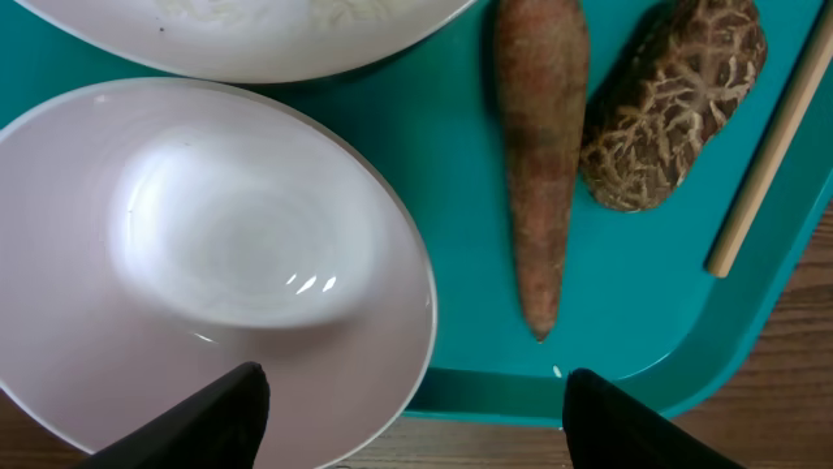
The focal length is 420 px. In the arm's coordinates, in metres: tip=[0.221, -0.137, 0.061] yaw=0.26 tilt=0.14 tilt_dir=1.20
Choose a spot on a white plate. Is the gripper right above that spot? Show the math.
White plate: at (113, 349)
Going straight down, the gripper lands at: (406, 316)
Gap right in the picture ≈ -0.094 m
Gap up in the picture ≈ -0.018 m
Picture right, in the arm's axes = (cos(yaw), sin(yaw)) = (cos(0.26), sin(0.26)) = (0.966, 0.257)
Picture up, in the arm's axes = (-sin(yaw), cos(yaw)) = (-0.257, 0.966)
Move = gap right * picture right + gap up * picture up = -0.094 * (0.966, 0.257) + (-0.018) * (-0.257, 0.966) = (-0.086, -0.042) m
New position = tip + move = (0.221, -0.137) + (-0.086, -0.042) = (0.135, -0.179) m
Distance to move = sqrt((-0.086)^2 + (-0.042)^2) = 0.096 m
Lined up (within 0.02 m)? 0.096 >= 0.02, so no
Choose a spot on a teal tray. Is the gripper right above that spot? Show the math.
Teal tray: at (660, 325)
Going straight down, the gripper lands at: (406, 316)
Gap right in the picture ≈ 0.111 m
Gap up in the picture ≈ -0.031 m
Picture right, in the arm's axes = (cos(yaw), sin(yaw)) = (cos(0.26), sin(0.26)) = (0.966, 0.257)
Picture up, in the arm's axes = (-sin(yaw), cos(yaw)) = (-0.257, 0.966)
Move = gap right * picture right + gap up * picture up = 0.111 * (0.966, 0.257) + (-0.031) * (-0.257, 0.966) = (0.115, -0.001) m
New position = tip + move = (0.221, -0.137) + (0.115, -0.001) = (0.336, -0.138) m
Distance to move = sqrt(0.115^2 + (-0.001)^2) = 0.115 m
Lined up (within 0.02 m)? 0.115 >= 0.02, so no
